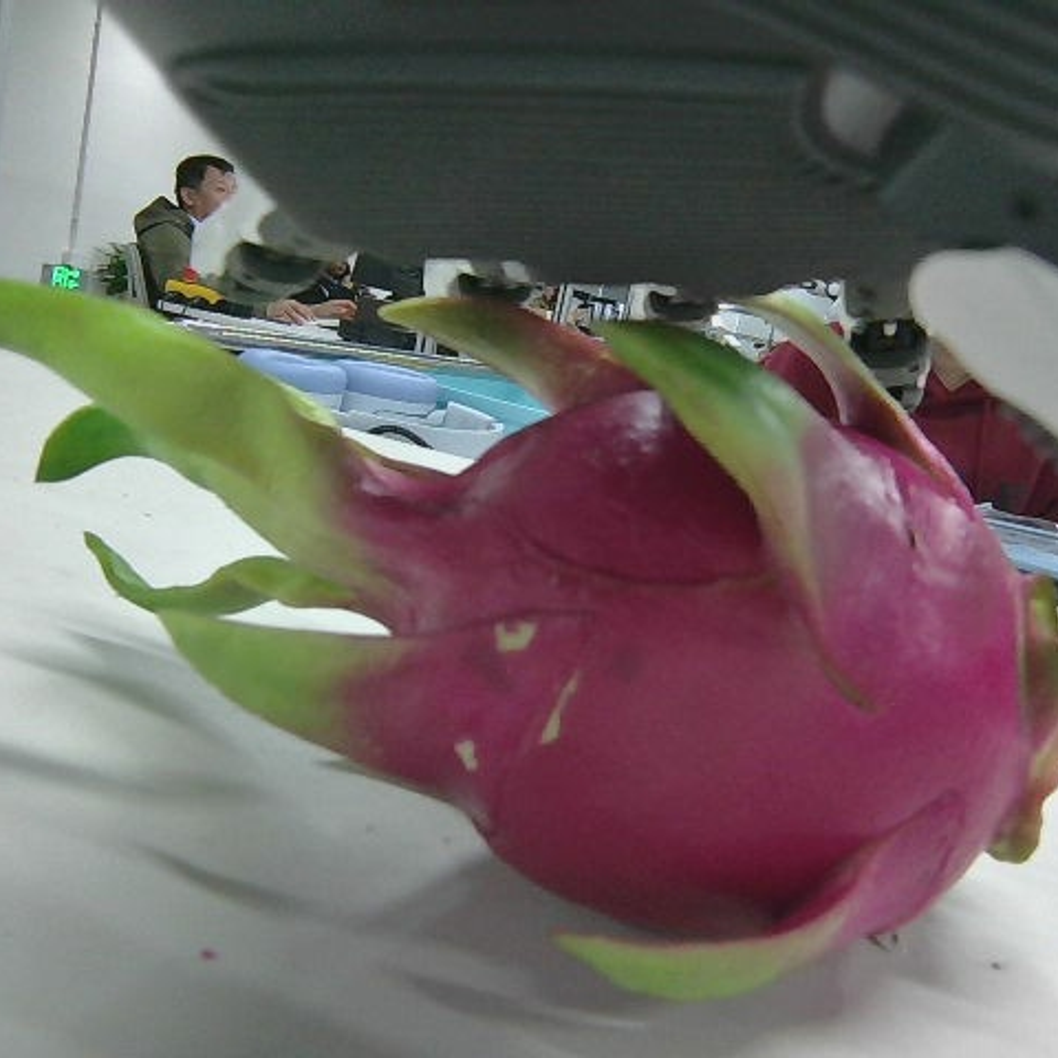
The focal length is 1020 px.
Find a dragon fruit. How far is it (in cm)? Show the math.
Pixel: (717, 655)
Opposite edges: (320, 742), (634, 325)
Size in pixels = √((634 − 320)² + (742 − 325)²) = 522 px
True size ≈ 7.4 cm
Distance = focal length × true size / size in pixels = 1020 × 7.4 / 522 = 14.5 cm
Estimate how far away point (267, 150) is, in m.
0.088
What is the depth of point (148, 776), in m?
0.210
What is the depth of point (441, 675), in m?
0.140
